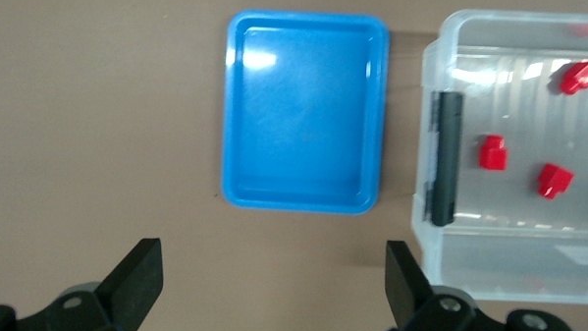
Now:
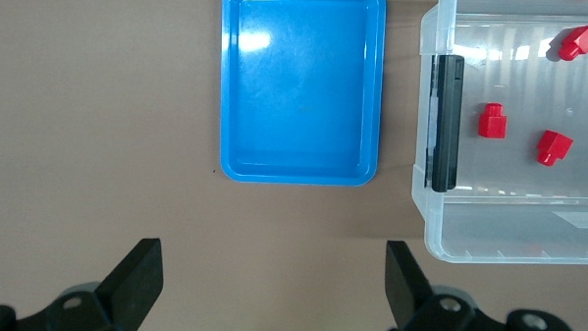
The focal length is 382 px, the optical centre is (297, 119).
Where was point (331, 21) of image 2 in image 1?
[334, 50]
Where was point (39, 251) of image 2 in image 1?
[39, 271]
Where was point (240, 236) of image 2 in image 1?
[240, 261]
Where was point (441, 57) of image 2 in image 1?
[441, 93]
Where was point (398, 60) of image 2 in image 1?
[399, 90]
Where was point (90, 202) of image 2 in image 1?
[92, 223]
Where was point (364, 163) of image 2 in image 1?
[365, 192]
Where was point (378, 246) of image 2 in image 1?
[376, 272]
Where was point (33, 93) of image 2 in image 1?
[41, 114]
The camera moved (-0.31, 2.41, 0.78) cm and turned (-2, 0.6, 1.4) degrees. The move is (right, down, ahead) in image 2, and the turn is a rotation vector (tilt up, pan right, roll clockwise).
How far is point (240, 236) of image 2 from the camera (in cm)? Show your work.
Same point in image 1: (240, 261)
Lens distortion: small
With the camera's turn undone = (240, 261) rotated by (2, -0.6, -1.4) degrees = (240, 248)
Disparity in y = 248 - 236 = 12 px
Pixels from centre = 248 - 119 = 129 px
Depth = (focal length · move down - pixels from centre · move ahead) / disparity = (382 · 2.41 - 129 · 0.78) / 12 = (920.62 - 100.62) / 12 = 820 / 12 = 68.3 cm
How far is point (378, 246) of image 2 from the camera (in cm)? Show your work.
Same point in image 1: (376, 272)
Lens distortion: small
With the camera's turn undone = (376, 272) rotated by (2, -0.6, -1.4) degrees = (374, 255)
Disparity in y = 255 - 246 = 9 px, too small to triangulate
Depth by eye ≈ 68.9 cm
